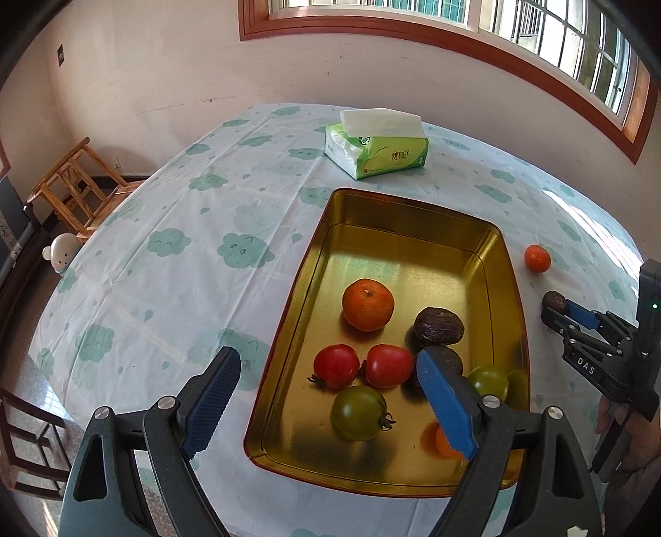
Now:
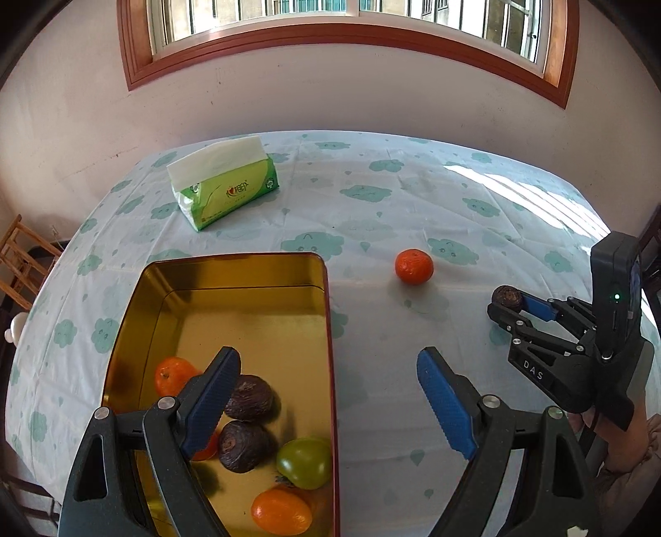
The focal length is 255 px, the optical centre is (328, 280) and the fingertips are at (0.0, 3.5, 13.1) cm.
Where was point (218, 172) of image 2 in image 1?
[389, 134]
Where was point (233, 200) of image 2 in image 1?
[394, 163]
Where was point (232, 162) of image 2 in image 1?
[400, 131]
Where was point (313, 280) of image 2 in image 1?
[476, 247]
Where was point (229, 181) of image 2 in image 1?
[396, 145]
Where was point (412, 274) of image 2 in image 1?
[539, 263]
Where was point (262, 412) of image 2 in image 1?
[456, 338]
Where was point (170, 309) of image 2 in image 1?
[332, 239]
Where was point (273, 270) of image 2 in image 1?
[449, 229]
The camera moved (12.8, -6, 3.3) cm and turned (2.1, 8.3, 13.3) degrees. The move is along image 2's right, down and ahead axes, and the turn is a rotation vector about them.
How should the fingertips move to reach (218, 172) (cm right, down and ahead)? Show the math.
Same point in image 1: (389, 134)
Lens distortion: too large to triangulate
Depth ≈ 27.6 cm
Right of the camera ≈ -13.7 cm
Down from the camera ≈ -13.5 cm
Offset = (right, down, depth) − fingertips = (-13.7, -13.5, 27.6) − (0.0, 3.5, 13.1) = (-13.7, -17.0, 14.5) cm
Would closing now pinch that exact spot? no
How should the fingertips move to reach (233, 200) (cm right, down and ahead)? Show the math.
Same point in image 1: (394, 163)
Lens distortion: too large to triangulate
Depth ≈ 30.2 cm
Right of the camera ≈ -12.3 cm
Down from the camera ≈ -10.5 cm
Offset = (right, down, depth) − fingertips = (-12.3, -10.5, 30.2) − (0.0, 3.5, 13.1) = (-12.3, -14.0, 17.1) cm
Would closing now pinch that exact spot? no
